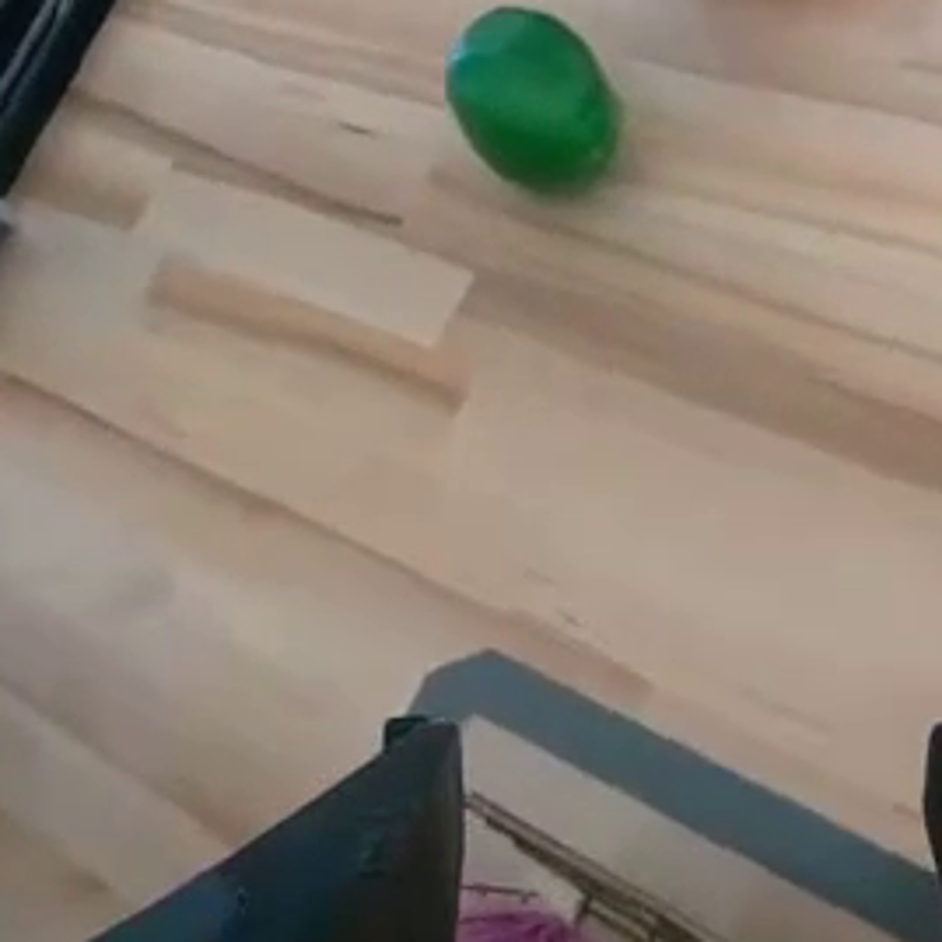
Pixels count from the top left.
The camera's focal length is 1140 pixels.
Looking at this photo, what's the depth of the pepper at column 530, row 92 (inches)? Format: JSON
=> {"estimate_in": 18.2}
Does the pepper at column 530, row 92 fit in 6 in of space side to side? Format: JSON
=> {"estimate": true}
